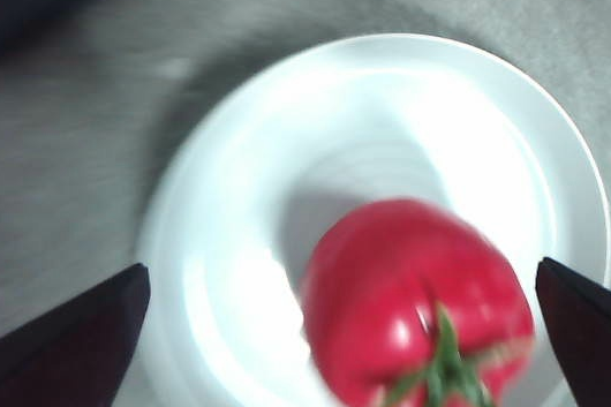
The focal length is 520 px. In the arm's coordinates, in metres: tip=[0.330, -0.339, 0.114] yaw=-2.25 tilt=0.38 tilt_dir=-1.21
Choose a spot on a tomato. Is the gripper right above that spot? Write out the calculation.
Tomato: pixel (417, 310)
Where the gripper would land: (305, 217)
Gap right in the picture ≈ 0.023 m
Gap up in the picture ≈ -0.015 m
Picture right, in the arm's axes = (cos(yaw), sin(yaw)) = (cos(-2.25), sin(-2.25)) = (-0.628, -0.778)
Picture up, in the arm's axes = (-sin(yaw), cos(yaw)) = (0.778, -0.628)
Move = gap right × picture right + gap up × picture up = 0.023 × (-0.628, -0.778) + (-0.015) × (0.778, -0.628) = (-0.026, -0.008) m
Goal = tip + move = (0.330, -0.339) + (-0.026, -0.008) = (0.304, -0.347) m
Distance to move = √((-0.026)² + (-0.008)²) = 0.027 m
Lined up (within 0.02 m)? 0.027 ≥ 0.02, so no
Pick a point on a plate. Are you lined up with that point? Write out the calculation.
Plate: pixel (257, 103)
Where the gripper would land: (305, 217)
Gap right in the picture ≈ -0.019 m
Gap up in the picture ≈ 0.044 m
Picture right, in the arm's axes = (cos(yaw), sin(yaw)) = (cos(-2.25), sin(-2.25)) = (-0.628, -0.778)
Picture up, in the arm's axes = (-sin(yaw), cos(yaw)) = (0.778, -0.628)
Move = gap right × picture right + gap up × picture up = -0.019 × (-0.628, -0.778) + 0.044 × (0.778, -0.628) = (0.046, -0.013) m
Goal = tip + move = (0.330, -0.339) + (0.046, -0.013) = (0.376, -0.352) m
Distance to move = √(0.046² + (-0.013)²) = 0.048 m
Lined up (within 0.02 m)? 0.048 ≥ 0.02, so no
